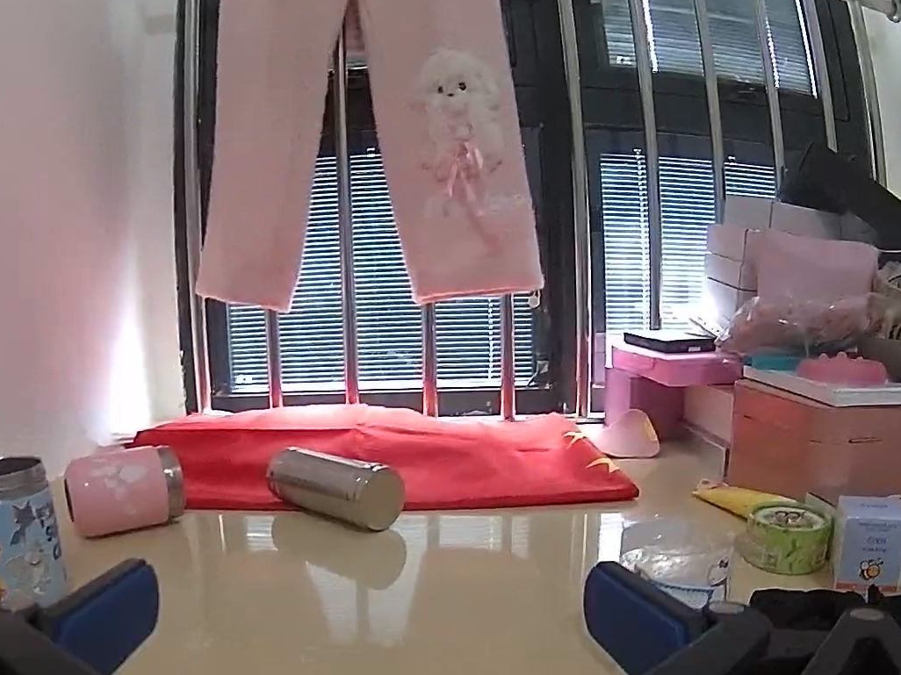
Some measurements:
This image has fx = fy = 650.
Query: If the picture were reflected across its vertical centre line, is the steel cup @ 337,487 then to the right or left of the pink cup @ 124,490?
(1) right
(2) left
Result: 2
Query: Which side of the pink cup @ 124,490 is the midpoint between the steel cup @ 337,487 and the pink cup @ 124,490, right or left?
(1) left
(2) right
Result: 2
